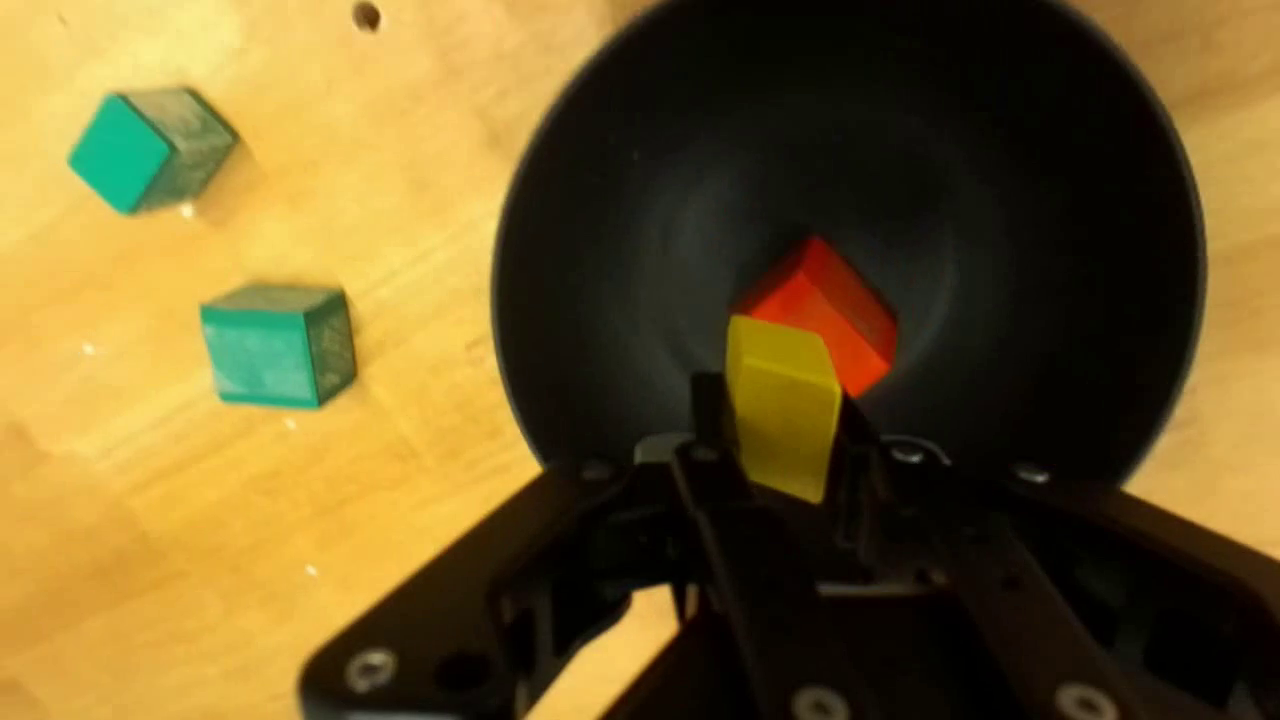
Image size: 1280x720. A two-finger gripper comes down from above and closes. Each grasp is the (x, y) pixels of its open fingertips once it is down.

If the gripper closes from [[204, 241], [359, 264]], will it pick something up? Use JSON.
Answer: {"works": false, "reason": "slips"}

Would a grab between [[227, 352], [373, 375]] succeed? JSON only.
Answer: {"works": true}

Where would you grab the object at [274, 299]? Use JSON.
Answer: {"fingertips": [[289, 241], [299, 424]]}

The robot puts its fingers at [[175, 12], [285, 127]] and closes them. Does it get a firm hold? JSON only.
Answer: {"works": false, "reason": "misses"}

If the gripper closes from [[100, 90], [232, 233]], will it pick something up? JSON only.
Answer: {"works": true}

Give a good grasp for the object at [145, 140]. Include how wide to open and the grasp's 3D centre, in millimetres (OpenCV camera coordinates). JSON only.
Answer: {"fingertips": [[99, 72], [253, 223]], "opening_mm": 68, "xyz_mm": [-161, -75, 255]}

